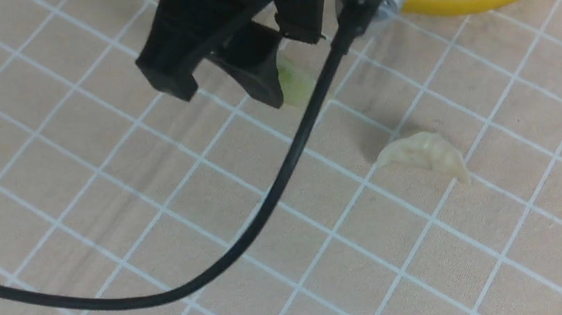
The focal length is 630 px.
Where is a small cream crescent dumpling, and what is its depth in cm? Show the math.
Location: (422, 150)
Edge pixels: (387, 145), (463, 160)
Size in pixels = √((463 - 387)² + (160 - 145)²) = 77 px
Actual size ≈ 4.7 cm
Depth = focal length × actual size / size in pixels = 630 × 4.7 / 77 = 38.5 cm
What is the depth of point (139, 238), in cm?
38.2
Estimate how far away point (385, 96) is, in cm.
41.9
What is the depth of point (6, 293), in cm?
36.7
